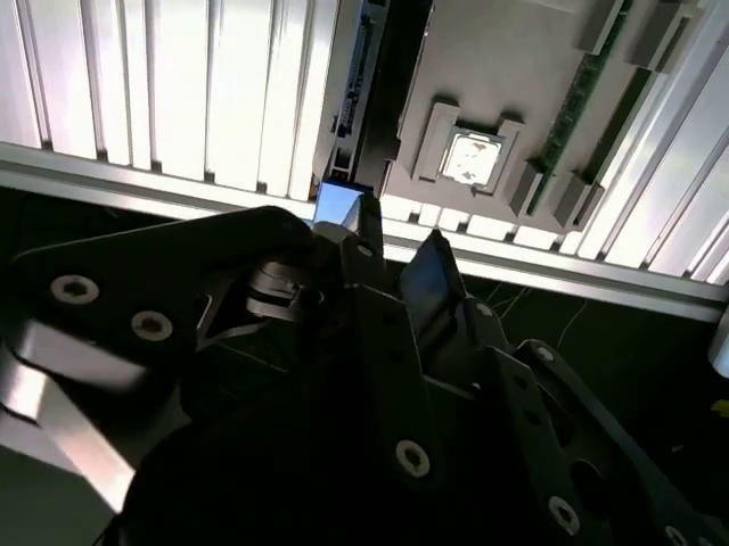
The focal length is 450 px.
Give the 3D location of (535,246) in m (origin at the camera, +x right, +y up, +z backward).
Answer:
(0.140, 0.020, -0.364)

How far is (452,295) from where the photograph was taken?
0.129 metres

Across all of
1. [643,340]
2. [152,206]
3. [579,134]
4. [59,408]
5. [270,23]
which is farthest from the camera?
[643,340]

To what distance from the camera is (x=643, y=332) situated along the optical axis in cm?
146.8

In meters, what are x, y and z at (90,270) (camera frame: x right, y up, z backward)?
(-0.044, 0.000, -0.073)

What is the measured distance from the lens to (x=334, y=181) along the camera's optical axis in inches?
6.84

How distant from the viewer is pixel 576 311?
56.52 inches

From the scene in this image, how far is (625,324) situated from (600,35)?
1.431 metres

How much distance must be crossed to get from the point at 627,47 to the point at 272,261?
0.951 ft

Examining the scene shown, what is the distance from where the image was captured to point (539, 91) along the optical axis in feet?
0.967

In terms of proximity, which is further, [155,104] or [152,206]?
[152,206]

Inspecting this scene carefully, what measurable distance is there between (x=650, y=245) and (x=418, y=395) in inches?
14.31

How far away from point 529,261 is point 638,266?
0.297ft

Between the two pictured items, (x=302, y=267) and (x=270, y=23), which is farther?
(x=270, y=23)

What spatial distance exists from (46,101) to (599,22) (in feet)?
1.196

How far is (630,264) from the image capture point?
37.1 cm

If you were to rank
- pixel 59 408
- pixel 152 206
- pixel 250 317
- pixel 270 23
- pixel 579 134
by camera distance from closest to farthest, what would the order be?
pixel 59 408, pixel 250 317, pixel 270 23, pixel 579 134, pixel 152 206

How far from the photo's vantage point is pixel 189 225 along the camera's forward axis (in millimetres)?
94

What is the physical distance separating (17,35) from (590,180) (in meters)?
0.394

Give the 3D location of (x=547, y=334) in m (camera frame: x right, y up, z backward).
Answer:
(0.610, -0.213, -1.487)

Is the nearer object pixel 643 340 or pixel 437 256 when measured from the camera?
pixel 437 256

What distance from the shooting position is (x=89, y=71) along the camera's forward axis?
300 millimetres

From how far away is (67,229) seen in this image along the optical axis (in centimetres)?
128.6
